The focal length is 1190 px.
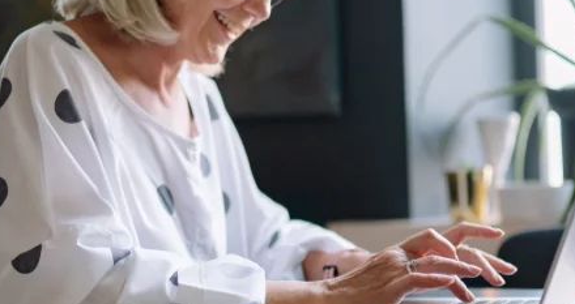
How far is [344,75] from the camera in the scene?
234cm

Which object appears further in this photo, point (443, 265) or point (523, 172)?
point (523, 172)

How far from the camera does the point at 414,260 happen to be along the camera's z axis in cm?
118

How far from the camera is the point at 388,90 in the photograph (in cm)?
229

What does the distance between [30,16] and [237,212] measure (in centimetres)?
113

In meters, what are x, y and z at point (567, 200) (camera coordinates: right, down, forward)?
(0.51, 0.09, 2.18)

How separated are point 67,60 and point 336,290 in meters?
0.42

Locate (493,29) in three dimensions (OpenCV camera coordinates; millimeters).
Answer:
(457, -273, 2634)

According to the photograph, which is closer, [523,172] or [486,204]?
[486,204]

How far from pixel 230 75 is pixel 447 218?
53 centimetres

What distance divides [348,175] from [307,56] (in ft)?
0.81

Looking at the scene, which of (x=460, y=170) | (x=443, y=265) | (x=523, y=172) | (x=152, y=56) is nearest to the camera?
(x=443, y=265)

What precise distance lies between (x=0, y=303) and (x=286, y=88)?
1.26 meters

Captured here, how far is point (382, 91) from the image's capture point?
7.54 feet

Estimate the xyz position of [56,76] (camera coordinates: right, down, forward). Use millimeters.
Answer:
(-255, -84, 1316)

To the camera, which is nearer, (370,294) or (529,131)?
(370,294)

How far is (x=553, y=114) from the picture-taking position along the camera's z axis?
2.56 meters

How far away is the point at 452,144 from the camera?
243cm

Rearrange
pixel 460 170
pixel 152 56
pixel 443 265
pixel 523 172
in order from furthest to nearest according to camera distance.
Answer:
pixel 523 172
pixel 460 170
pixel 152 56
pixel 443 265

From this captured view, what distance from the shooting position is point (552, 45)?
262 centimetres

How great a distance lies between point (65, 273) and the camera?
1.16 m

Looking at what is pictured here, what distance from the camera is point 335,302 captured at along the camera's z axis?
3.88ft

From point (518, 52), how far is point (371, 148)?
0.58 m
